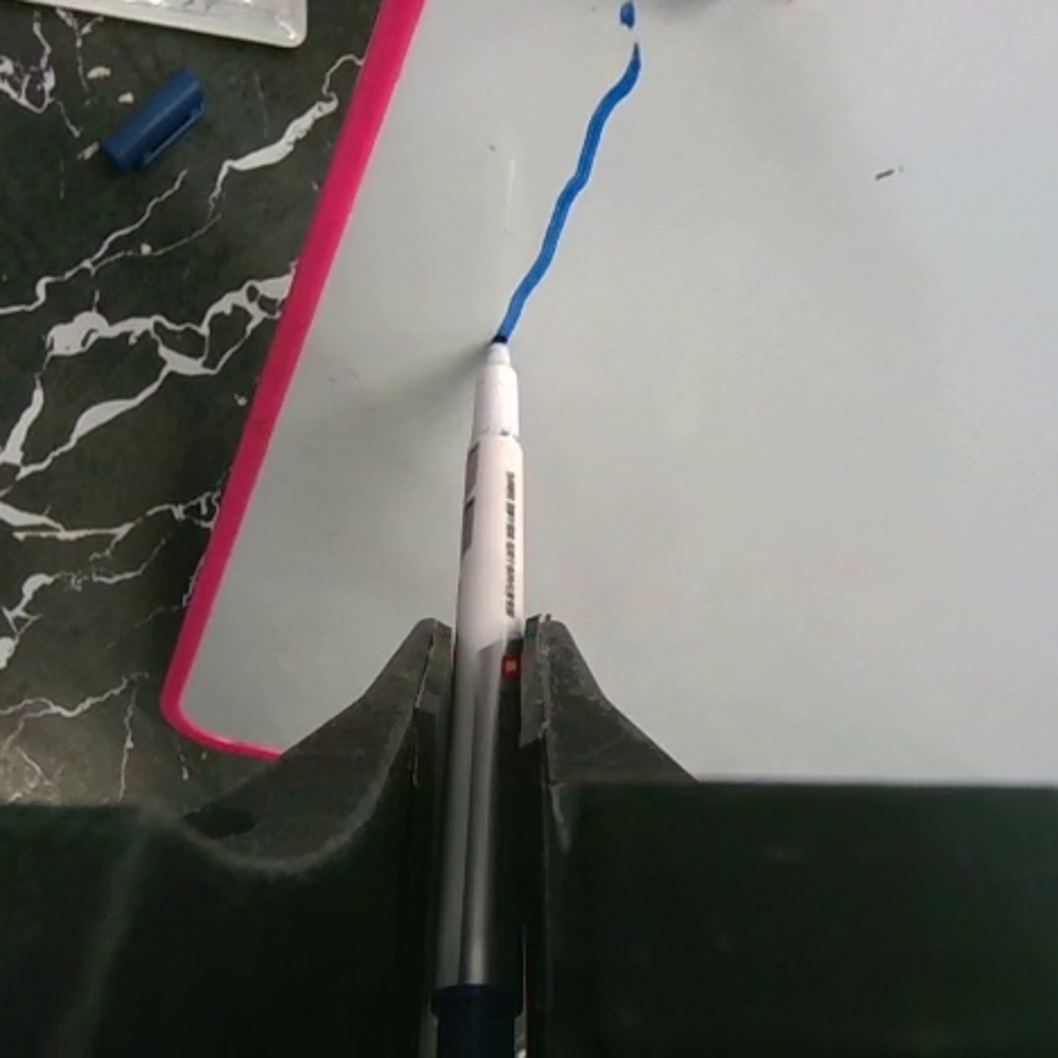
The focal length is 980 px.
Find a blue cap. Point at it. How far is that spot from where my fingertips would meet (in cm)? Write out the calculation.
Where the fingertips would meet: at (489, 643), depth ≈ 14.9 cm
Blue cap: at (152, 116), depth ≈ 33.2 cm
Forward = object depth - fingertip depth = 33.2 - 14.9 = 18.3 cm
Right of the fingertips ≈ -12.5 cm
Down from the fingertips ≈ -15.8 cm
Straight-line distance = √(forward² + right² + down²) = √(18.3² + (-12.5)² + (-15.8)²) = 27.2 cm
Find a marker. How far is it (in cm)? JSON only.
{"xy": [492, 542], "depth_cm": 15.4}
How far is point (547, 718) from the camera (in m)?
0.103
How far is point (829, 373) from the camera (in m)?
0.200
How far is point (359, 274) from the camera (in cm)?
18.0
